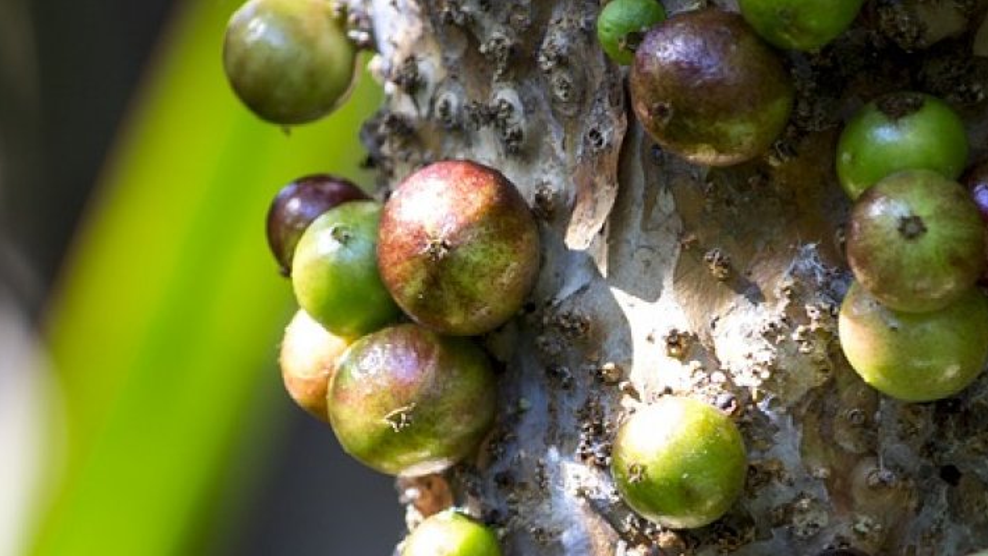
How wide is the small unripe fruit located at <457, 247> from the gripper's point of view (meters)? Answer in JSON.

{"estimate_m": 0.021}

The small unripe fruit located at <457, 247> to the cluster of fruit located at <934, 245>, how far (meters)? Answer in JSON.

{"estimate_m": 0.061}

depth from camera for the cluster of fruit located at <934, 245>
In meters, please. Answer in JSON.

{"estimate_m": 0.279}

